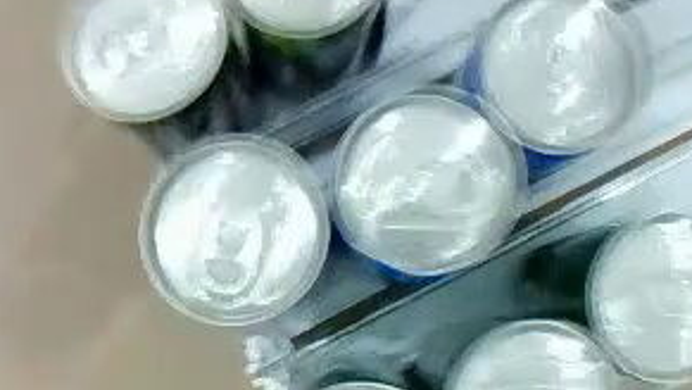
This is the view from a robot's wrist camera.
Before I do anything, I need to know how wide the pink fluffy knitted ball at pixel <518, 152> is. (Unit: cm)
I can't answer that: there isn't a pink fluffy knitted ball in the photo.
Give the pixel coordinates of any beverage cans.
<424, 181>
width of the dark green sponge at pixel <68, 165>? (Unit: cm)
No dark green sponge in view, so I can't say.
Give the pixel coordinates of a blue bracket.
I don't see any blue bracket in this image.
